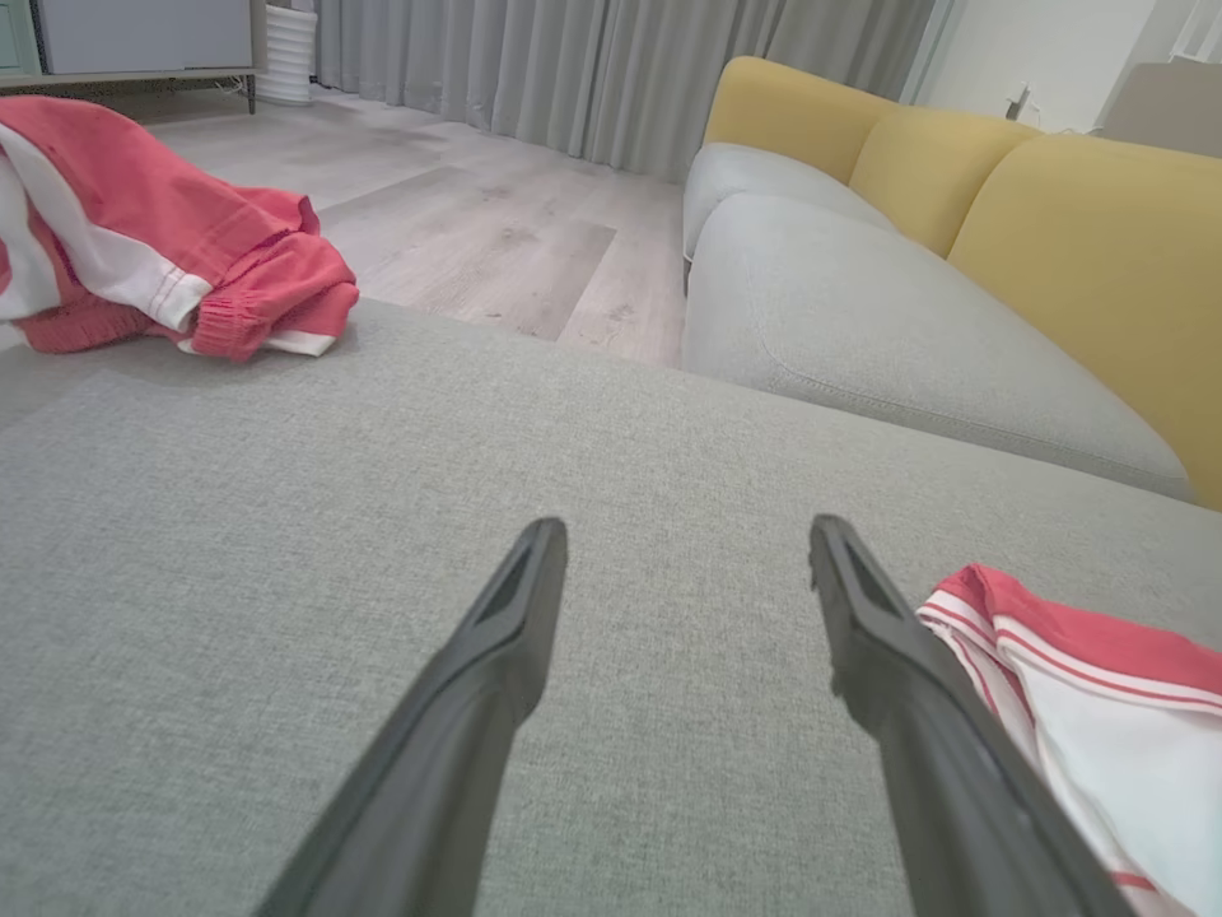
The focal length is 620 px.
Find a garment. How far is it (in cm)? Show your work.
Location: (139, 250)
Edges: (122, 338), (131, 122)
Size in pixels = sqrt((131 - 122)^2 + (338 - 122)^2) = 216 px
True size ≈ 10.6 cm
Distance = focal length * true size / size in pixels = 620 * 10.6 / 216 = 30.4 cm
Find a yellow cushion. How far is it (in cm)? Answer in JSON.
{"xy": [931, 154], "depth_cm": 181.3}
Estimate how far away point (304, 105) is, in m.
2.74
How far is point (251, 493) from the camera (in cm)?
23.9
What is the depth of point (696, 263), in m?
1.44
